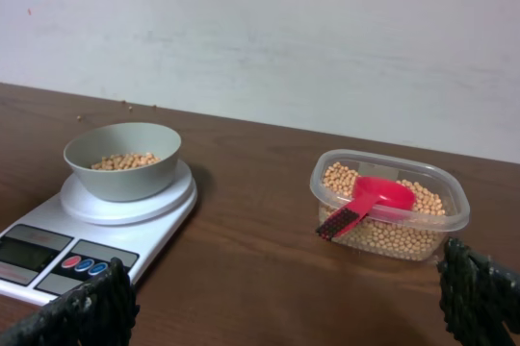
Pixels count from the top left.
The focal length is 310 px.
- Can you confirm the scale at (55, 249) lies to the right of the end effector? Answer yes or no.
= no
- Please estimate how far the bowl at (123, 185) lies ahead of the gripper tips along its pointing axis. Use cm.
= 20.4
- Is it a move to the right to line the TCP up with the bowl at (123, 185)? Answer yes or no.
= no
